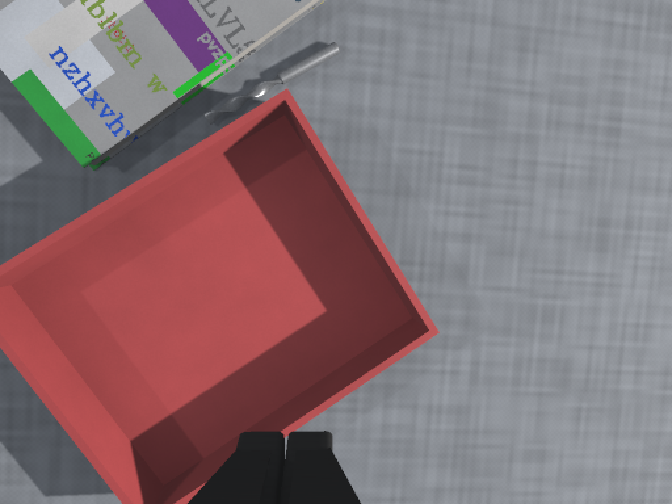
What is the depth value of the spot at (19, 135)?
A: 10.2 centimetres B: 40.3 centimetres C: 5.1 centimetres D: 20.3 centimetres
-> D
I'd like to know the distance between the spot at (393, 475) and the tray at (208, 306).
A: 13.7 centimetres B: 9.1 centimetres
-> A
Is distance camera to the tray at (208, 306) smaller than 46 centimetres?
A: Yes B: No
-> A
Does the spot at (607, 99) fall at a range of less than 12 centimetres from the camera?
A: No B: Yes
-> A
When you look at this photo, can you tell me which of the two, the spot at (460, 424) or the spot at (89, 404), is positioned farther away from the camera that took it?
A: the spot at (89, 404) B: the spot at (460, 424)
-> B
